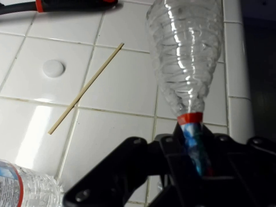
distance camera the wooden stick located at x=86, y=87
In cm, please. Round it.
32 cm.

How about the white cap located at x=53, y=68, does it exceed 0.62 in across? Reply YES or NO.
YES.

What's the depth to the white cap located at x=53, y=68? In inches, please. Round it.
13 in.

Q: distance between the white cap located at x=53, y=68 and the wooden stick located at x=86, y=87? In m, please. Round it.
0.06 m.

